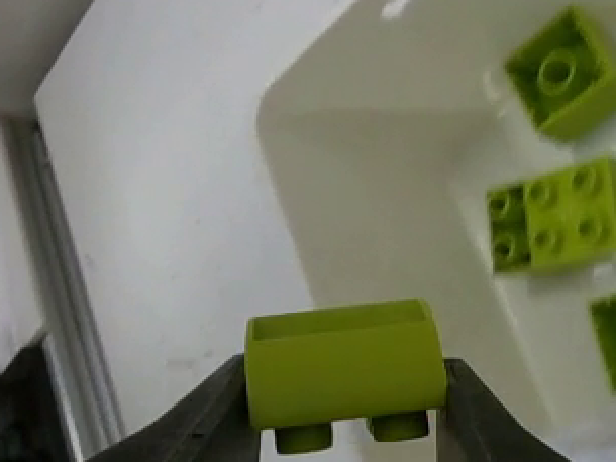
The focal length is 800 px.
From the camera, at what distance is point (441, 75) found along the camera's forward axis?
27.4 cm

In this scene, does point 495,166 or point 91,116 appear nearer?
point 495,166

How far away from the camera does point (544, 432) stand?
26.1 cm

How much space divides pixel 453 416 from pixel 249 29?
341 millimetres

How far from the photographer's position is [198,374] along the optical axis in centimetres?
41.5

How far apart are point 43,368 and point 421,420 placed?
0.434m

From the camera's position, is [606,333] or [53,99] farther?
[53,99]

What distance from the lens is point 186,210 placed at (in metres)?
0.441

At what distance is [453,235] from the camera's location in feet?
0.968

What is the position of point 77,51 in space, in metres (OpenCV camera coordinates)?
(-0.155, -0.121, 0.559)

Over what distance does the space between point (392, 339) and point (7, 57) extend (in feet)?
1.738

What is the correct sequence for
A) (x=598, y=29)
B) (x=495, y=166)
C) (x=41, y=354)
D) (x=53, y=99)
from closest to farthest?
(x=598, y=29), (x=495, y=166), (x=41, y=354), (x=53, y=99)

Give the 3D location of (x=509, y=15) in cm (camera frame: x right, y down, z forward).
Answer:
(6.6, -7.0, 25.6)

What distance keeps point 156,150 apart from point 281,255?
132 mm

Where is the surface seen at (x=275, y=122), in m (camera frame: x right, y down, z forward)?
(-0.010, -0.035, 0.264)

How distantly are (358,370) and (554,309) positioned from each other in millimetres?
163

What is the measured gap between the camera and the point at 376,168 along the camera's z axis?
0.284 metres

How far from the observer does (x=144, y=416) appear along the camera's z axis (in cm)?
44.6

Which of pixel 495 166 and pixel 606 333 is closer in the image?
pixel 606 333

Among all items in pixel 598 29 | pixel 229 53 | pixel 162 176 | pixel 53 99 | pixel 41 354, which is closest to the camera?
pixel 598 29

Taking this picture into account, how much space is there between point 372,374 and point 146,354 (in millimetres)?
343

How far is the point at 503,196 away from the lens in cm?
27.0

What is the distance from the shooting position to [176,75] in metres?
0.466
